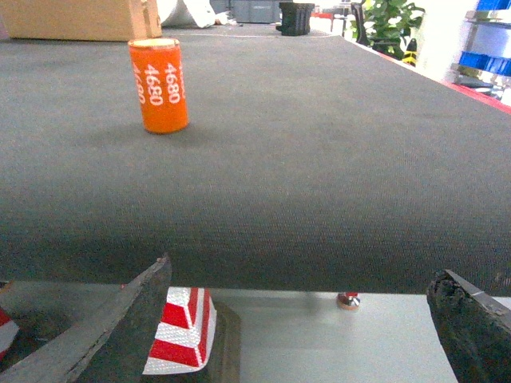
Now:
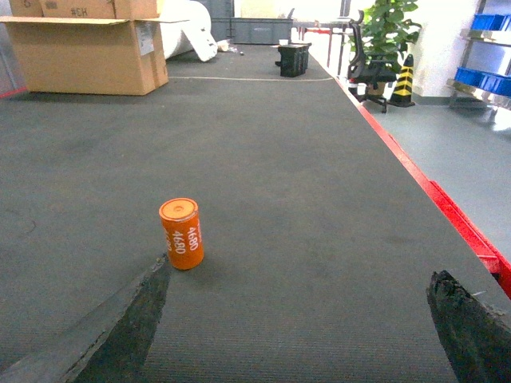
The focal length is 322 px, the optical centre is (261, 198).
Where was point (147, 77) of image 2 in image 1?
[138, 25]
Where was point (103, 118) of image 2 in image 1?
[86, 52]
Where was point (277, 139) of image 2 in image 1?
[279, 63]
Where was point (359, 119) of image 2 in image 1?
[369, 54]
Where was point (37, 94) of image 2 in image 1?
[18, 40]
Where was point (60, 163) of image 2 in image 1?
[28, 73]
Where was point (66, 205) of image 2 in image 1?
[26, 94]
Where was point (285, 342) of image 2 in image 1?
[296, 188]
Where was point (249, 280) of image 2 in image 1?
[246, 139]
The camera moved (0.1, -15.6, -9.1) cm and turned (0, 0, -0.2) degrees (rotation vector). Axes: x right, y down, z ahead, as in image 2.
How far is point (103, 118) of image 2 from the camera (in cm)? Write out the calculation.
In image 1: (86, 52)
Lens distortion: small
With the camera's turn undone = (86, 52) rotated by (0, 0, 0.2) degrees = (87, 51)
Shift in y = 51 - 118 = -67 px
Pixels from centre = 51 - 198 = -147 px
Depth = (focal length * move down - pixels from centre * move ahead) / shift = (322 * (-15.6) - (-147) * (-9.1)) / (-67) = (-5023.2 - 1337.7) / (-67) = -6360.9 / (-67) = 94.9 cm
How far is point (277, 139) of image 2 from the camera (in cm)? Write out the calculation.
In image 1: (279, 63)
Lens distortion: small
With the camera's turn undone = (279, 63) rotated by (0, 0, 0.2) degrees = (279, 63)
Shift in y = 63 - 139 = -76 px
Pixels from centre = 63 - 198 = -135 px
Depth = (focal length * move down - pixels from centre * move ahead) / shift = (322 * (-15.6) - (-135) * (-9.1)) / (-76) = (-5023.2 - 1228.5) / (-76) = -6251.7 / (-76) = 82.3 cm
